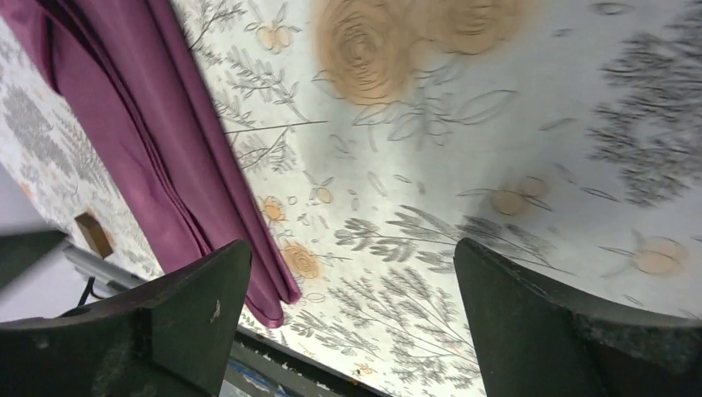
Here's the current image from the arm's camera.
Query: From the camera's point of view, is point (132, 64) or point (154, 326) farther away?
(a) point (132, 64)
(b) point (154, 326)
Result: (a) point (132, 64)
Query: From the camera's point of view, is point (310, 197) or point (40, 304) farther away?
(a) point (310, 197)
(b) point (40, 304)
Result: (b) point (40, 304)
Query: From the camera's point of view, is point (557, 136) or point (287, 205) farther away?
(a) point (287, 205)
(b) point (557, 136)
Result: (a) point (287, 205)
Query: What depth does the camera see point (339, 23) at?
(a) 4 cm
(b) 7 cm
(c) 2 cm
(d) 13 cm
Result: (d) 13 cm
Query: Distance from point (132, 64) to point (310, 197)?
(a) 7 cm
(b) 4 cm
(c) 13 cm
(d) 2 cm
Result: (c) 13 cm
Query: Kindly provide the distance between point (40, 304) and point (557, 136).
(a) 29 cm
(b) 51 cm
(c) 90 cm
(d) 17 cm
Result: (c) 90 cm
